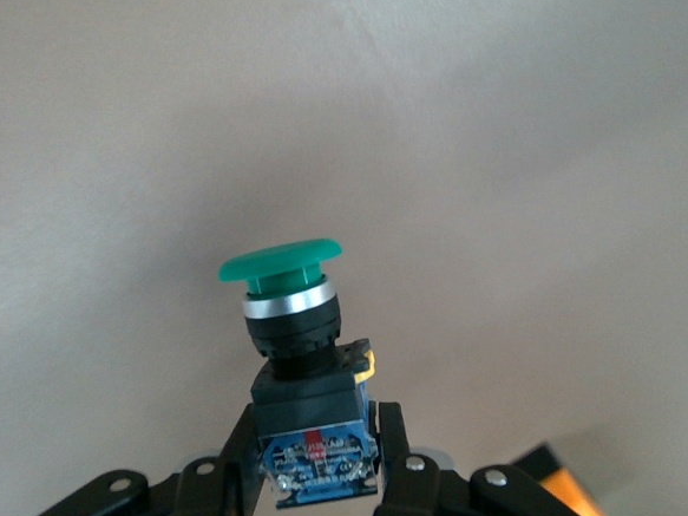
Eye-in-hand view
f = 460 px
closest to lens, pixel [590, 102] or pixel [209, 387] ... pixel [590, 102]
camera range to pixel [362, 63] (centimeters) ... 27
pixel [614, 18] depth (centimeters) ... 27
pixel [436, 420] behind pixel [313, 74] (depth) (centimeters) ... 10
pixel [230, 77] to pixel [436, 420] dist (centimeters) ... 30
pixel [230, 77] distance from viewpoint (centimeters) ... 27
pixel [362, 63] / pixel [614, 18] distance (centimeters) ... 15
